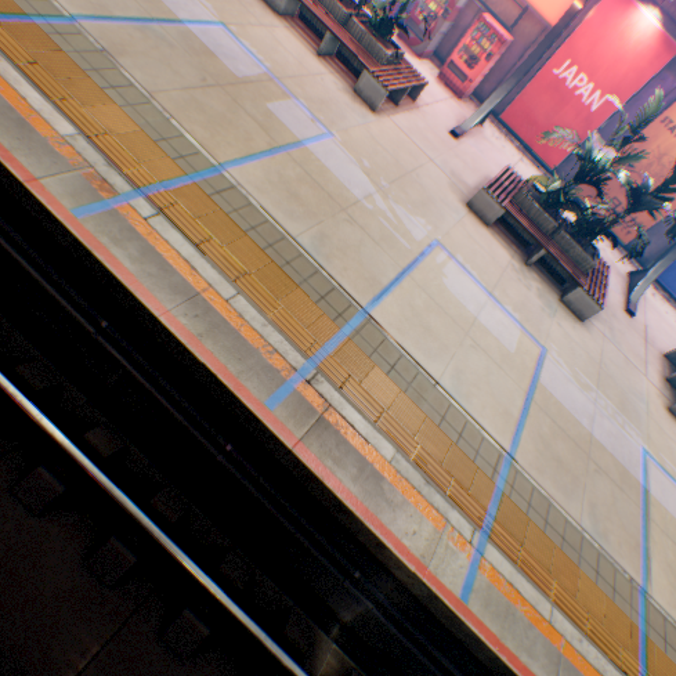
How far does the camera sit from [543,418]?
7506mm

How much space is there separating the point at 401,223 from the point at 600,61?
403 inches

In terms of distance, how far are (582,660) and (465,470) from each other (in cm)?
255

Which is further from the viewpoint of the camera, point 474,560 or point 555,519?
point 555,519

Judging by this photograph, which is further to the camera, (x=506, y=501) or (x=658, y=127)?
(x=658, y=127)

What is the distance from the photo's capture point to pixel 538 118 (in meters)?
14.8

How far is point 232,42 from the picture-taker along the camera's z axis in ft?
28.9

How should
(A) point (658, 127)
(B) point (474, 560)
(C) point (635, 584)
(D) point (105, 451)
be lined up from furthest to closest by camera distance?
1. (A) point (658, 127)
2. (C) point (635, 584)
3. (B) point (474, 560)
4. (D) point (105, 451)

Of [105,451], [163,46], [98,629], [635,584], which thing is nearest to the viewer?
[98,629]

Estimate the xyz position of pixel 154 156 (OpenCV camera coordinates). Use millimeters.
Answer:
(-2441, -2403, 5984)

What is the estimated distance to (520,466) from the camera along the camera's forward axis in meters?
6.52

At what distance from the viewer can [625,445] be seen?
334 inches

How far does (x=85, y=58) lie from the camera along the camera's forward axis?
20.7 ft

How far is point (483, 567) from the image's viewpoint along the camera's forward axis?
519 cm

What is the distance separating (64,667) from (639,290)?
50.5ft

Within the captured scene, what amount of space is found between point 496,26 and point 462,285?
10577mm

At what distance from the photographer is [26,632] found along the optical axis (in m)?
3.82

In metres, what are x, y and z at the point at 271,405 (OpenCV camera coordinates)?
(-0.73, 0.75, 4.88)

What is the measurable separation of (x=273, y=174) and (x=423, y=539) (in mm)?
5722

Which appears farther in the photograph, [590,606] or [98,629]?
[590,606]

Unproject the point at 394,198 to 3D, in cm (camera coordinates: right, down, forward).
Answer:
(114, -277, 889)

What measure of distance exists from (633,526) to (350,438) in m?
5.52

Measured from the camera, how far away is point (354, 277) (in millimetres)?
6834
